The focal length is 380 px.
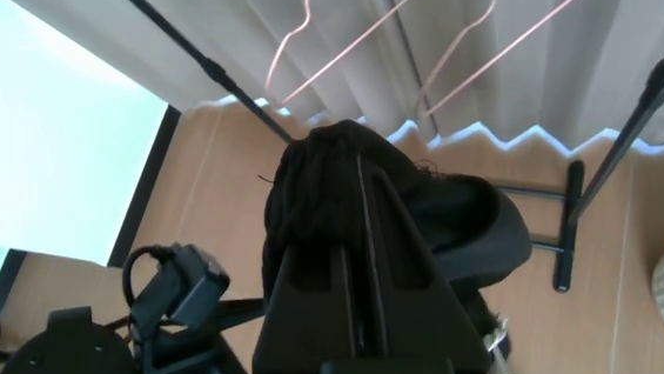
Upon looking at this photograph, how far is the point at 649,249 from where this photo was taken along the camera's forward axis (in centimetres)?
111.0

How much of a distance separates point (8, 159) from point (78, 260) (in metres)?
0.658

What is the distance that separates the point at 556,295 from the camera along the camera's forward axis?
1.156 metres

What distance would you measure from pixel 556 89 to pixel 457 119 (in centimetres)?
30.3

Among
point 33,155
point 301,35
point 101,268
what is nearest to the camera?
point 301,35

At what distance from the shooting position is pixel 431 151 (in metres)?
1.434

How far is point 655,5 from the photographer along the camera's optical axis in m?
0.702

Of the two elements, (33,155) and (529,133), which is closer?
(529,133)

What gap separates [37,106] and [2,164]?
0.857 feet

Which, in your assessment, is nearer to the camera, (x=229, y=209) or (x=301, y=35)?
(x=301, y=35)

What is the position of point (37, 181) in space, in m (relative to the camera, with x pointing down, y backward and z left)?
(-0.022, -1.554, 1.238)

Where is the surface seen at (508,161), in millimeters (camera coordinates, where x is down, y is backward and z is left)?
(-88, -1347, -608)

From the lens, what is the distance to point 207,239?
1.714 metres

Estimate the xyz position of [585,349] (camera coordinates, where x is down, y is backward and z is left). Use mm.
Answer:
(453, -1086, -706)

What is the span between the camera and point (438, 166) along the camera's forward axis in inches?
56.40

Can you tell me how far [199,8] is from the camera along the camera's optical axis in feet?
3.395

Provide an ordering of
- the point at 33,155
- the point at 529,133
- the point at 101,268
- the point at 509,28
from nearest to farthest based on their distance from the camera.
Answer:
the point at 509,28
the point at 529,133
the point at 33,155
the point at 101,268

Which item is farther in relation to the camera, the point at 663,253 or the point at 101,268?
the point at 101,268

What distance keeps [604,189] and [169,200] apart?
1.786 meters

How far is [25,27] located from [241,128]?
0.926 metres

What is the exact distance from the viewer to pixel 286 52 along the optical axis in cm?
111.1

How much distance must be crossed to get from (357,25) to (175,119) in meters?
1.379

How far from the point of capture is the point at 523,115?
46.12 inches
